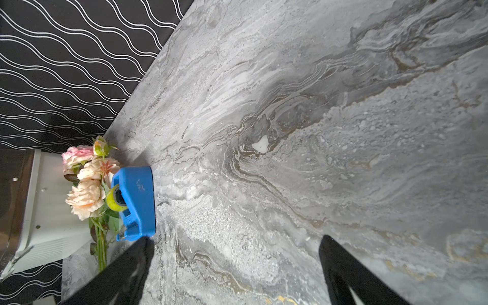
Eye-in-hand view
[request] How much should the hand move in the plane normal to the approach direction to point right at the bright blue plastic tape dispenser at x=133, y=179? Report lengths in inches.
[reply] 7.2 inches to the left and 3.5 inches down
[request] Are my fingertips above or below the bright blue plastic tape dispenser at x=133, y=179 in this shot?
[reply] below
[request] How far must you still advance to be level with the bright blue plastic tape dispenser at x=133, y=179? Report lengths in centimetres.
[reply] 18.1 centimetres
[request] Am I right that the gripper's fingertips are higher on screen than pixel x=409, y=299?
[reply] yes
